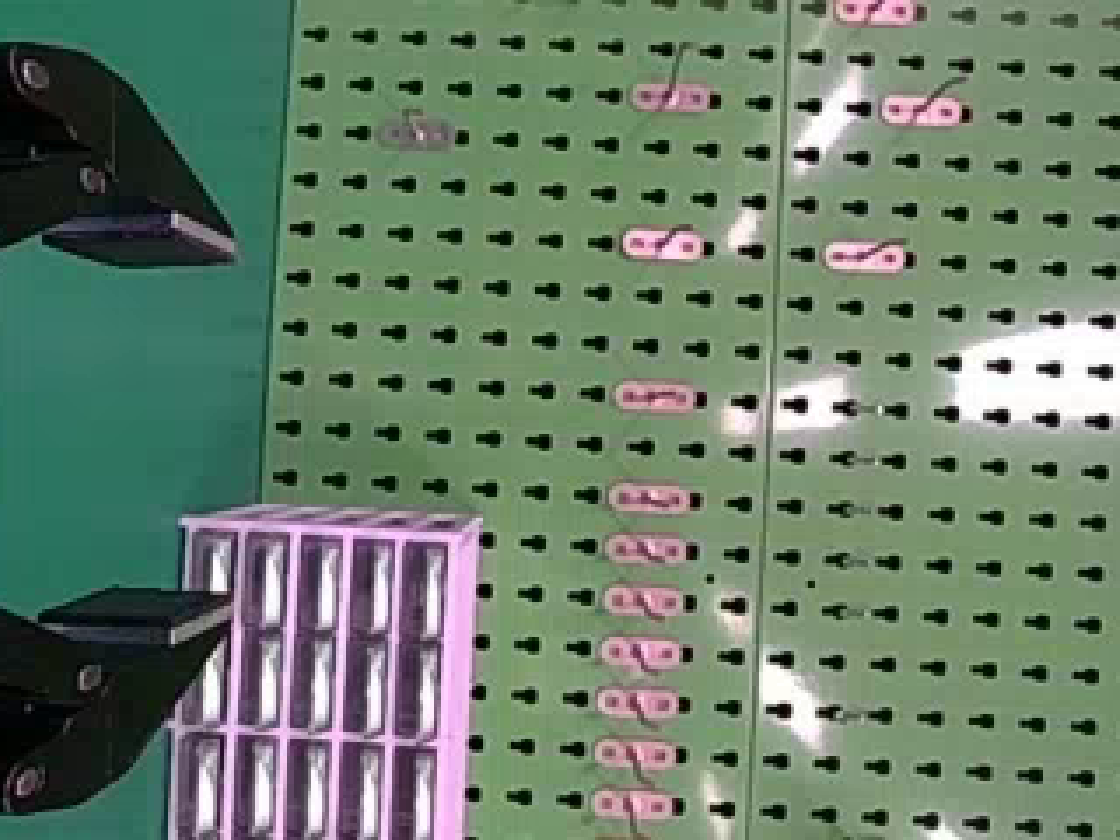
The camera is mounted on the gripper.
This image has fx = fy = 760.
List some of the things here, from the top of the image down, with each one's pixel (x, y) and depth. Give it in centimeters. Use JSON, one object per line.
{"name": "pink pegboard hook", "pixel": [691, 99], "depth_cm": 74.5}
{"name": "pink pegboard hook", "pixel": [897, 110], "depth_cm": 74.1}
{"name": "pink pegboard hook", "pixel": [638, 243], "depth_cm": 74.1}
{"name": "pink pegboard hook", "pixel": [845, 257], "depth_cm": 73.9}
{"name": "pink pegboard hook", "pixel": [635, 397], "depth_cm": 74.0}
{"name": "pink pegboard hook", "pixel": [628, 498], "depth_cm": 73.8}
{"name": "pink pegboard hook", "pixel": [631, 551], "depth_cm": 73.7}
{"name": "pink pegboard hook", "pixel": [621, 600], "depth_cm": 73.6}
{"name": "pink pegboard hook", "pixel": [652, 656], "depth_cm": 73.5}
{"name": "pink pegboard hook", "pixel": [652, 705], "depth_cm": 73.3}
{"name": "pink pegboard hook", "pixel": [621, 754], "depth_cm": 73.3}
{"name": "pink pegboard hook", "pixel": [642, 806], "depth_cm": 73.2}

